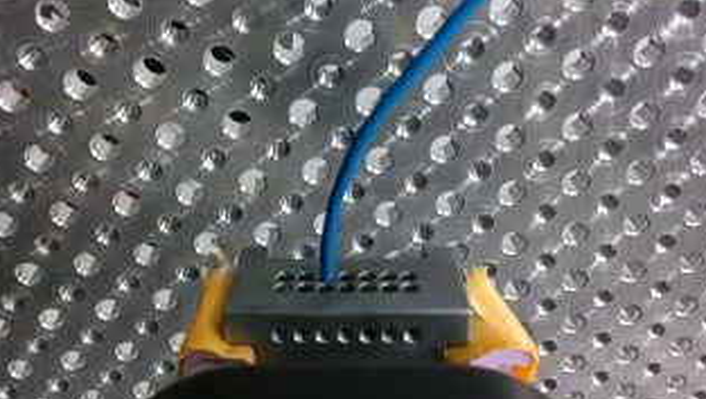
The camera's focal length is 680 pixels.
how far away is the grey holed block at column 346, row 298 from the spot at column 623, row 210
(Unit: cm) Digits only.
14.5
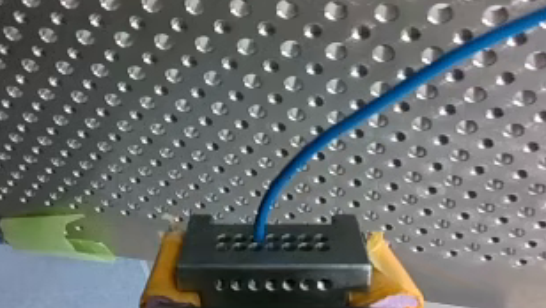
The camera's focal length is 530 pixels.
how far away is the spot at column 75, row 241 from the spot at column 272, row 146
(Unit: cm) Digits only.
21.3
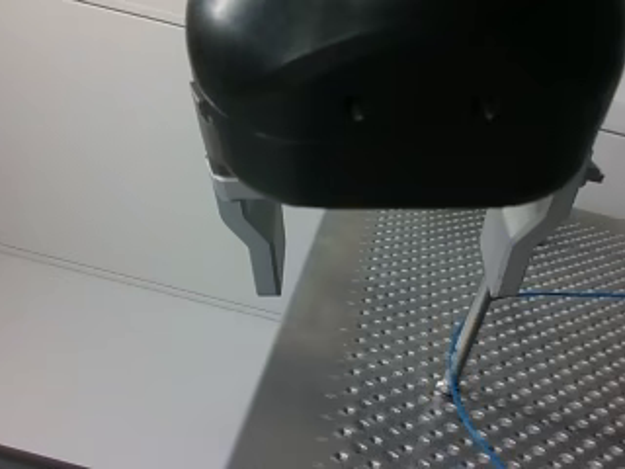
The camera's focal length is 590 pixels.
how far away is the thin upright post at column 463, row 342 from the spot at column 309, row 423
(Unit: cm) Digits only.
12.1
